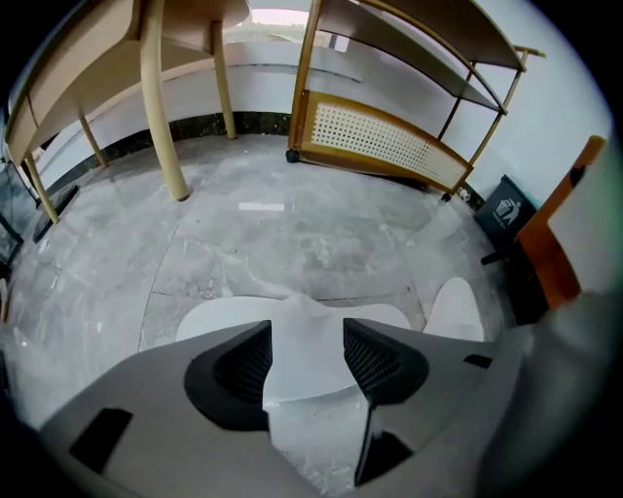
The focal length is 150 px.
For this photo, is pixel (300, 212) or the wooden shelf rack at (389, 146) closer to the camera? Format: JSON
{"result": "pixel (300, 212)"}

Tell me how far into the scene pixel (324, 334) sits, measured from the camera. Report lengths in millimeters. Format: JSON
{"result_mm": 150}

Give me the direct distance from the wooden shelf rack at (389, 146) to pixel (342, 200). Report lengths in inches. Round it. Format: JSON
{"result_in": 9}

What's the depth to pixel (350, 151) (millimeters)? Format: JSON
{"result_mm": 333}

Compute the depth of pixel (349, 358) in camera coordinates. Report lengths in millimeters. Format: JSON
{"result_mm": 83}

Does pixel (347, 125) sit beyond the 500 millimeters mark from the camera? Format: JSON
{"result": false}

